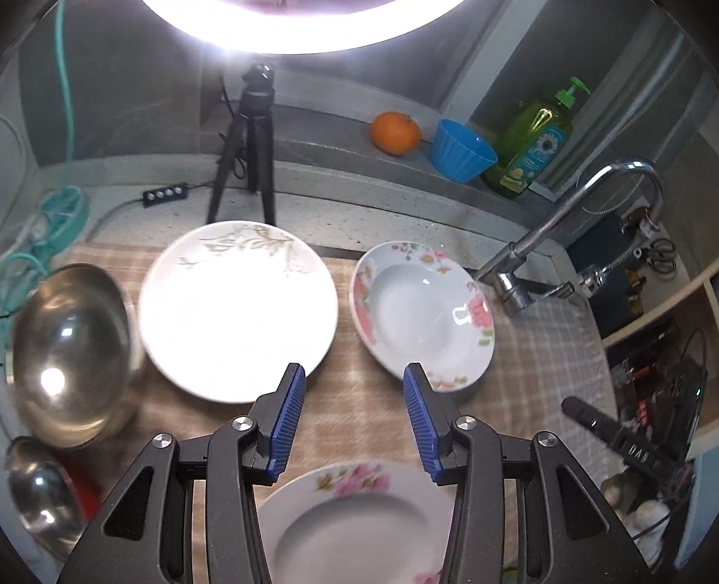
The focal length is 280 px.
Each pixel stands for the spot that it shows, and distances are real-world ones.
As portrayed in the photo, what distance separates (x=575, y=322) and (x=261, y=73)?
66.0 cm

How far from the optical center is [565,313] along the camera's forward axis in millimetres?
455

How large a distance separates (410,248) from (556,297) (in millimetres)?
374

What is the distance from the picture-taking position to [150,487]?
45 mm

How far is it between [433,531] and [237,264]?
329mm

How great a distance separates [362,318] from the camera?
0.26 meters

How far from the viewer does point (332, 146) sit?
34.9 centimetres

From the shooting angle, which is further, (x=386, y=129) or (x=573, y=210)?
(x=386, y=129)

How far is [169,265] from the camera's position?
0.731ft

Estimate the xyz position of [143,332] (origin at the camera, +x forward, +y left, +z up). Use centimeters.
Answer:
(17.4, 17.3, -3.2)

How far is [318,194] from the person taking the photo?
15.72 inches

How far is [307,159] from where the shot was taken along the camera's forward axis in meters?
0.36

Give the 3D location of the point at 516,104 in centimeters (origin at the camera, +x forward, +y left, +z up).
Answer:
(39.1, -30.7, 36.6)

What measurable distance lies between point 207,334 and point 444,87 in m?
0.52

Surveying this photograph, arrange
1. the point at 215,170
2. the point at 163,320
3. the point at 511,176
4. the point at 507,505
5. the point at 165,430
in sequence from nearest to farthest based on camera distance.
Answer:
the point at 165,430
the point at 163,320
the point at 507,505
the point at 215,170
the point at 511,176

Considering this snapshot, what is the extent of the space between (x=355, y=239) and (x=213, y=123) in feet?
0.89

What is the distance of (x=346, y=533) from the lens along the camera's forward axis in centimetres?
17.2

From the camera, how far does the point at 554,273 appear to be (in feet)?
1.88

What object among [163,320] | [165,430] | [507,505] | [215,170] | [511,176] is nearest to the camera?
[165,430]

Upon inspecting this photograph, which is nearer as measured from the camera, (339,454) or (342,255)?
(339,454)

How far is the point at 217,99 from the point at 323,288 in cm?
35.8

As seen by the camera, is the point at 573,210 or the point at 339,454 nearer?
the point at 339,454

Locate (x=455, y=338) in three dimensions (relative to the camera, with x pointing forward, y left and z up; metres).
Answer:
(0.313, -0.112, -0.054)
